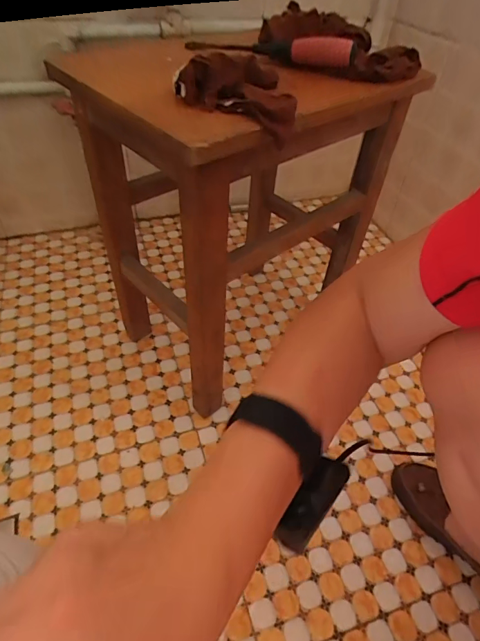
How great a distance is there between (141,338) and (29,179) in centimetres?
41.8

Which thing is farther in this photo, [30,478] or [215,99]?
[30,478]

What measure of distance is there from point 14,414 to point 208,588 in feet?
1.829

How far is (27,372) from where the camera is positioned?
690 mm

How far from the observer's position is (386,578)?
0.509 metres

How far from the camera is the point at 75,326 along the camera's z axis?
0.765 m

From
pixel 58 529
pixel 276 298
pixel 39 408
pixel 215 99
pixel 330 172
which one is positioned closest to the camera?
pixel 215 99

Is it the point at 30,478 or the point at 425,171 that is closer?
the point at 30,478

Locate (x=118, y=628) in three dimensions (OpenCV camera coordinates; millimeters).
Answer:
(-48, 122, 162)

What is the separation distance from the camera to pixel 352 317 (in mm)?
299

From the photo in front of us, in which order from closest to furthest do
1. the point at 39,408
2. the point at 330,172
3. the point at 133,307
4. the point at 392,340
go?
the point at 392,340, the point at 39,408, the point at 133,307, the point at 330,172

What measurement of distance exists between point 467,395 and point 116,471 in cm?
49.4

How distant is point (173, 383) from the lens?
0.691 metres

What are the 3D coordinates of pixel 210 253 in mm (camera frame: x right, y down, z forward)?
(-30, -68, 411)

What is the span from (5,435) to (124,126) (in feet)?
1.615

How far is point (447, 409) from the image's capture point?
0.877ft

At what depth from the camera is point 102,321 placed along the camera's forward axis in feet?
2.551

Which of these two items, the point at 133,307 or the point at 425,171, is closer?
the point at 133,307

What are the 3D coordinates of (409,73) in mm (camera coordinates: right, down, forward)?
(192, -281, 461)

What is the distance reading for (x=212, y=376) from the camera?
58.9 cm

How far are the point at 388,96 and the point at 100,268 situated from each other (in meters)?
0.632

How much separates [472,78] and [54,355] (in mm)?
915

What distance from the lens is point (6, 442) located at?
60.5cm
